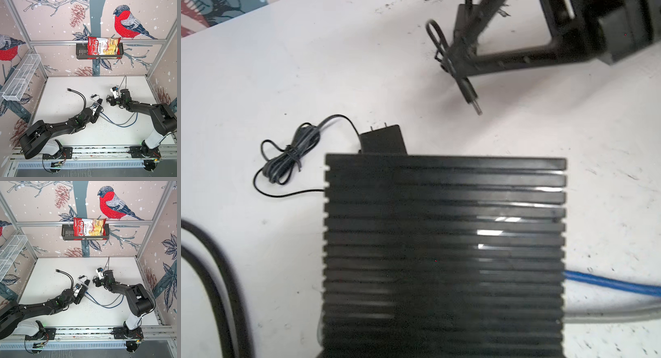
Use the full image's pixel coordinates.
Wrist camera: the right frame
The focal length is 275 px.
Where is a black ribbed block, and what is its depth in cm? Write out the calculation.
Pixel: (443, 254)
Endpoints: (323, 298), (563, 303)
Apparent size = √((563 − 323)² + (303 − 298)²) = 240 px
True size ≈ 6.2 cm
Depth = focal length × true size / apparent size = 275 × 6.2 / 240 = 7.1 cm
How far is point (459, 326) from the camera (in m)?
0.070
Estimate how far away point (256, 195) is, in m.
0.231
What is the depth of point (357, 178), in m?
0.072
